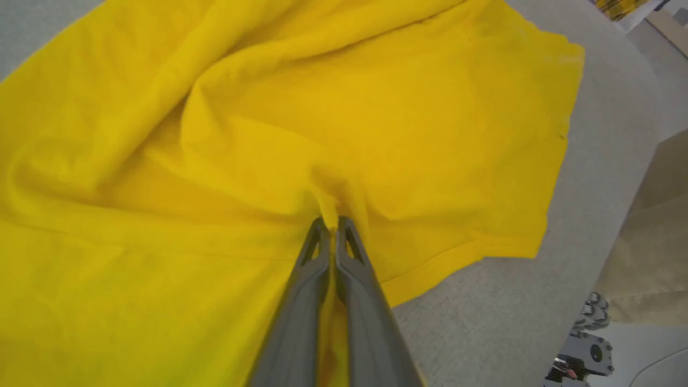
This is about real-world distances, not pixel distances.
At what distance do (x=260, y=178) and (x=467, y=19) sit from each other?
199 millimetres

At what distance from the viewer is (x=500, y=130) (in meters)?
0.17

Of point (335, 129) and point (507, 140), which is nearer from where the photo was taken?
point (335, 129)

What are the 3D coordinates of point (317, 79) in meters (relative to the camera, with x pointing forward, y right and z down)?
(0.149, -0.014, -0.059)

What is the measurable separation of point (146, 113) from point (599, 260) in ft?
0.97

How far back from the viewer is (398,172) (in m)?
0.14

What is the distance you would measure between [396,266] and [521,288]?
92 millimetres

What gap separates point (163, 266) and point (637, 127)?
0.42m

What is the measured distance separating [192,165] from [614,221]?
301mm

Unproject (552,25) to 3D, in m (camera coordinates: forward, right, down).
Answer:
(0.276, 0.226, -0.174)

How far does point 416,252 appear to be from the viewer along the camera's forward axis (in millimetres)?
133

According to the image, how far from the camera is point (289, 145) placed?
124 mm

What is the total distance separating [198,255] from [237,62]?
0.09m

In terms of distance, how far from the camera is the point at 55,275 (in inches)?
3.68

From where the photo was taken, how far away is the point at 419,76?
171 mm

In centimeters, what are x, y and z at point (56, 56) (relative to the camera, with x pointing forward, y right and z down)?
(10.8, -12.5, -5.6)

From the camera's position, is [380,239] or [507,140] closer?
[380,239]

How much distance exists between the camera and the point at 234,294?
0.11 metres

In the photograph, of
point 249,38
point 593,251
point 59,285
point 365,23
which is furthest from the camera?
point 593,251

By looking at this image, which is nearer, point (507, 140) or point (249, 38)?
point (249, 38)

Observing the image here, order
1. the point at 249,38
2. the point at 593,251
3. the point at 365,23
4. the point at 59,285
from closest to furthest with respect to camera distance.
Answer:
1. the point at 59,285
2. the point at 249,38
3. the point at 365,23
4. the point at 593,251

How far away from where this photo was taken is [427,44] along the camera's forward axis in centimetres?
18.1

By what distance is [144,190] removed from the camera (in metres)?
0.11
